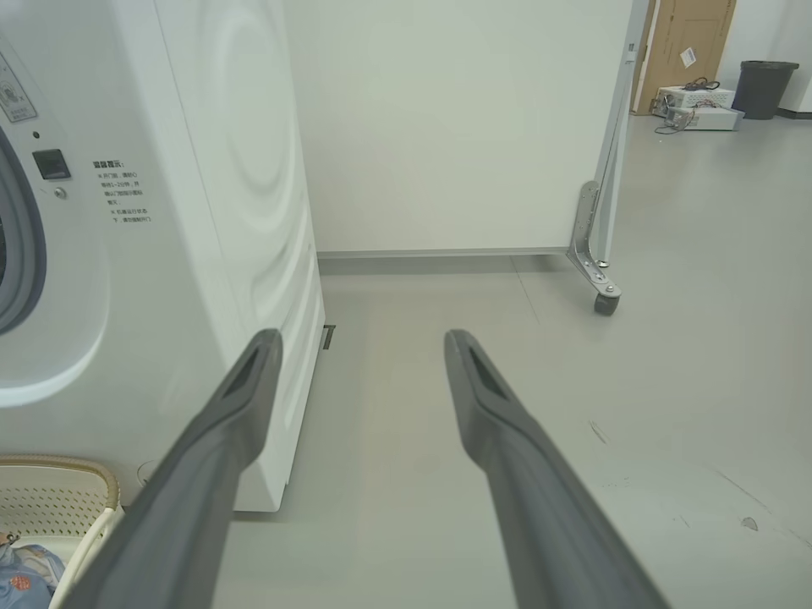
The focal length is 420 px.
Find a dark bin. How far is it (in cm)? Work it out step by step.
Position in the image: (765, 74)
Edge pixels: (757, 118), (770, 61)
Size in pixels = √((770 − 757)² + (118 − 61)²) = 58 px
Actual size ≈ 26.9 cm
Distance = focal length × actual size / size in pixels = 420 × 26.9 / 58 = 194.8 cm
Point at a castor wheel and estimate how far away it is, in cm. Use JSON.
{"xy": [604, 303], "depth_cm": 83.7}
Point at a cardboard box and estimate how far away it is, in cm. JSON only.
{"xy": [687, 26], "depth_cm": 209.1}
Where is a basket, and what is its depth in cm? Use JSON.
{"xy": [47, 497], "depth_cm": 49.6}
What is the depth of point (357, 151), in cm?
84.6
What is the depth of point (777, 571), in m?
0.436
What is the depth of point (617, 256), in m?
1.047
